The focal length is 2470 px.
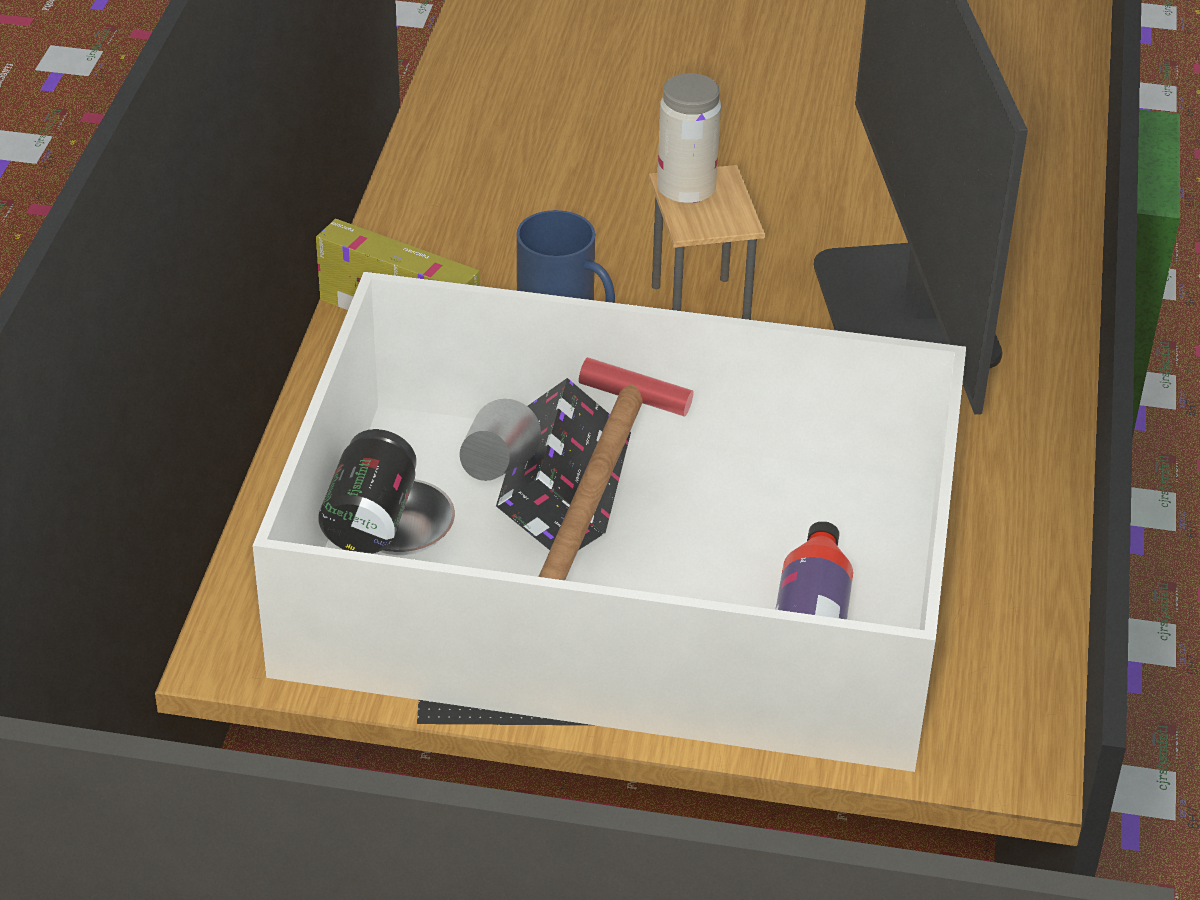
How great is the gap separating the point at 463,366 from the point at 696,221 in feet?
0.96

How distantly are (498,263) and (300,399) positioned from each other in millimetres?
310

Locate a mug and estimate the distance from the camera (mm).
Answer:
(559, 256), 2587 mm

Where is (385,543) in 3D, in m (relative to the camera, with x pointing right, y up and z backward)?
(-0.204, -0.089, -2.348)

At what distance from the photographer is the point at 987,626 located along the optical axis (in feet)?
7.72

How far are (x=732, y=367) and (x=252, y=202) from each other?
1.01 meters

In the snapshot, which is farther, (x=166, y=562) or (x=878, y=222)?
(x=166, y=562)

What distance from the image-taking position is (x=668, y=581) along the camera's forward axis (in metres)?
2.39

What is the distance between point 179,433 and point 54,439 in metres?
0.45

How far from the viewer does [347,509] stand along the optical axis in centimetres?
232.7

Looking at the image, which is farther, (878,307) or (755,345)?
(878,307)

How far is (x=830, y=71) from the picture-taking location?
3.06 meters

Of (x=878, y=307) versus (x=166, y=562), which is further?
(x=166, y=562)

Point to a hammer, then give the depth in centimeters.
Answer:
[608,449], 237.1 centimeters

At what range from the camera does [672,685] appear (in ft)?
7.21

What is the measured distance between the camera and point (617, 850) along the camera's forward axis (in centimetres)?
172.2

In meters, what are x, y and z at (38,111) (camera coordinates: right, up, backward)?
(-1.042, 0.628, -4.592)

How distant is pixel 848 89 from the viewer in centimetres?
303.3

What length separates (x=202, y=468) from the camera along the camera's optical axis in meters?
3.17
